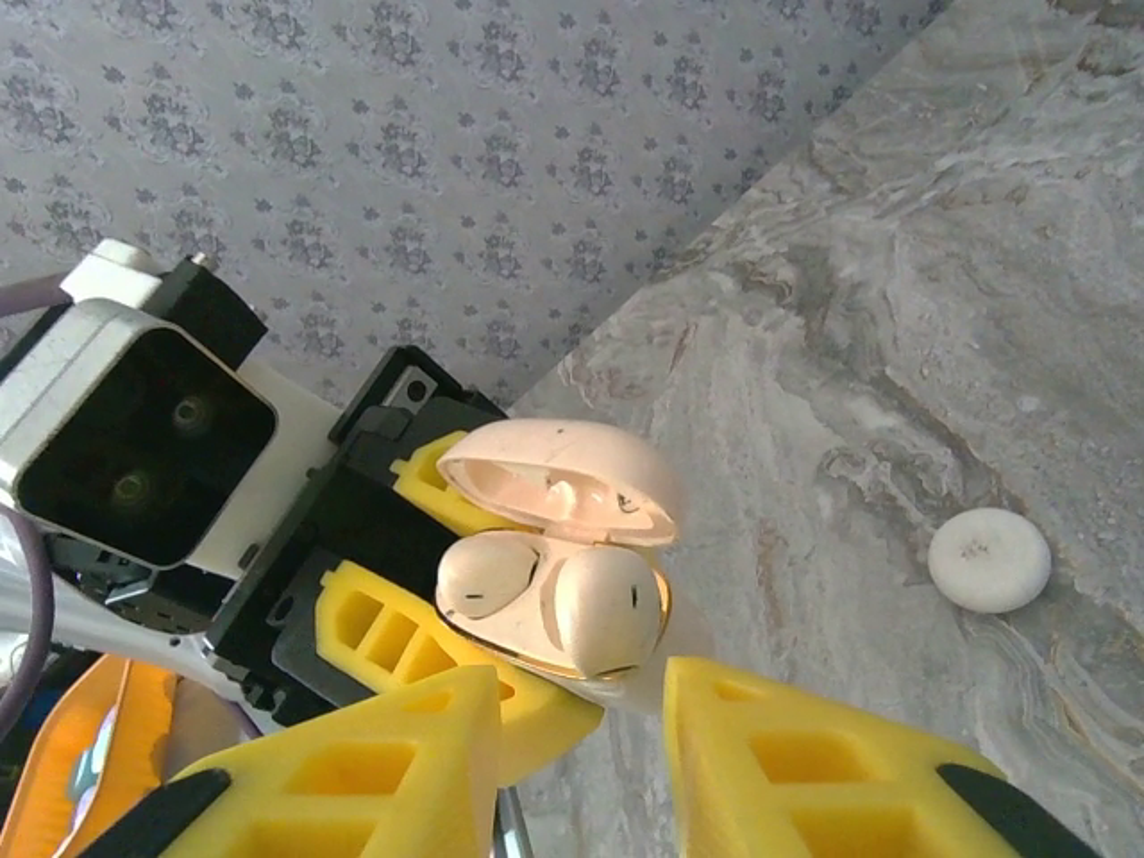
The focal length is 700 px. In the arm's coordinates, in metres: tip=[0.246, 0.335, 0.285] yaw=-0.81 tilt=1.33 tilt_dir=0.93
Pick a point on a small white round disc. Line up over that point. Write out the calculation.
Small white round disc: pixel (987, 562)
Going straight down, the gripper lands: below the picture
Offset right in the picture ≈ 0.053 m
Offset up in the picture ≈ 0.143 m
Picture right, in the arm's axes = (cos(yaw), sin(yaw)) = (cos(-0.81), sin(-0.81)) = (0.689, -0.724)
Picture up, in the arm's axes = (-sin(yaw), cos(yaw)) = (0.724, 0.689)
Move = offset right × picture right + offset up × picture up = 0.053 × (0.689, -0.724) + 0.143 × (0.724, 0.689) = (0.140, 0.060) m
Goal = tip + move = (0.246, 0.335) + (0.140, 0.060) = (0.386, 0.395) m
Distance to move = √(0.140² + 0.060²) = 0.152 m
Lined up to begin with (within 0.02 m)? 0.152 ≥ 0.02, so no
